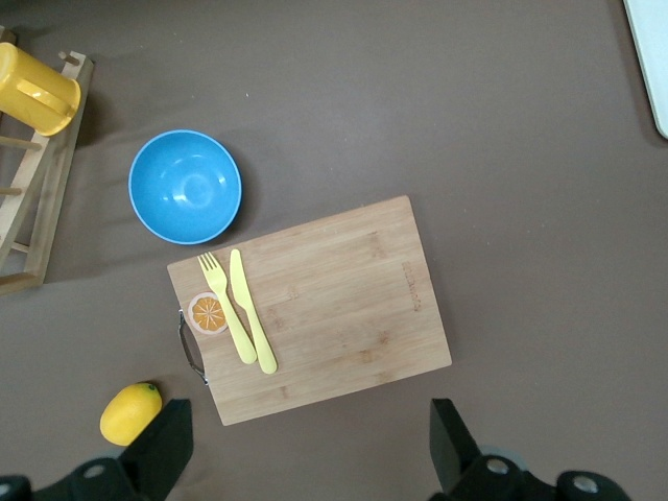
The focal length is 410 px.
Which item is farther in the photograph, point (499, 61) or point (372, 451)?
point (372, 451)

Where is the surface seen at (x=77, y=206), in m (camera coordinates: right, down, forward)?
(-0.345, -0.065, 0.533)

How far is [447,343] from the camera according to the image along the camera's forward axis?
54.3cm

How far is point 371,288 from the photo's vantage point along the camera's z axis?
533 millimetres

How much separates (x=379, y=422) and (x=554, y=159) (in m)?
0.428

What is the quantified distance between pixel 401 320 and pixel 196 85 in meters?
0.406

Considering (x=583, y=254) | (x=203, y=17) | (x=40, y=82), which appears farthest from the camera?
(x=583, y=254)

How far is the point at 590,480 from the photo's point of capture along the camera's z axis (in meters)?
0.095

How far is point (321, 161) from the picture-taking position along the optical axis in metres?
0.527

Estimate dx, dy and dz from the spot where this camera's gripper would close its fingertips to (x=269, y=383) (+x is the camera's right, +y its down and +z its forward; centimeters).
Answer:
(-8.1, 11.2, 38.3)

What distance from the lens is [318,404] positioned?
565mm

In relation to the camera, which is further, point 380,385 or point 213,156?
point 380,385

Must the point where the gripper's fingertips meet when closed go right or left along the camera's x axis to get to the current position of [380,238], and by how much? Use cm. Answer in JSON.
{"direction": "right", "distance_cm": 6.6}

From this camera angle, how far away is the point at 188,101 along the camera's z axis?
518mm

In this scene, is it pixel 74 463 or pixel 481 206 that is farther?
pixel 74 463

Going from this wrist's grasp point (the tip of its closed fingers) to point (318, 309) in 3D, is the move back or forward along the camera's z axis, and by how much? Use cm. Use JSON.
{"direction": "forward", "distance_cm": 37.2}

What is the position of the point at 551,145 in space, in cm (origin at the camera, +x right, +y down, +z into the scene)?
(28.0, -14.3, 52.5)

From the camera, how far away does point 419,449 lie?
1.879ft

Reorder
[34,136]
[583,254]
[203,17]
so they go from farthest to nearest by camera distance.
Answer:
[583,254]
[203,17]
[34,136]

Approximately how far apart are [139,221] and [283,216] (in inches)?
7.56

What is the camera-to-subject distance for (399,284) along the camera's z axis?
0.533 metres

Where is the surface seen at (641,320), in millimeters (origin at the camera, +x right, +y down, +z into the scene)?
(419, 91, 552)

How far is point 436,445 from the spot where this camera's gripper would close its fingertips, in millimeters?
51

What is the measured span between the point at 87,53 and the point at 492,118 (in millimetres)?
526

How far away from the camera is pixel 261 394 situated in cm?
54.9

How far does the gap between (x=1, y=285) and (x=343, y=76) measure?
1.602ft

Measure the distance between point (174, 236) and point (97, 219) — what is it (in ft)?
0.428
